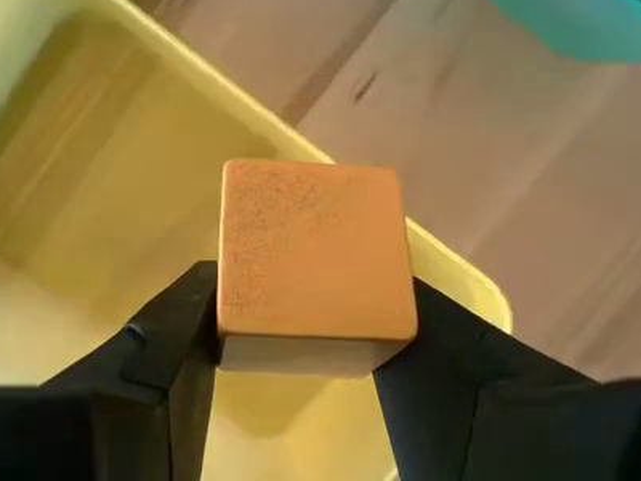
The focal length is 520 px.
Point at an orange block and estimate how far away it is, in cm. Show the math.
Position in the image: (314, 274)
Opposite edges: (220, 263), (410, 273)
Size in the image = sqrt((410 - 220)^2 + (273 - 263)^2) = 190 px
True size ≈ 2.9 cm
Depth = focal length * true size / size in the image = 520 * 2.9 / 190 = 7.9 cm
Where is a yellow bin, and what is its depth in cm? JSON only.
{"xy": [20, 215], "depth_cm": 21.8}
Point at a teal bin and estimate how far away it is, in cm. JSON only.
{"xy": [620, 26], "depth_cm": 14.9}
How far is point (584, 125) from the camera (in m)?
0.202
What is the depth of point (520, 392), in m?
0.058
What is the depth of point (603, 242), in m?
0.207
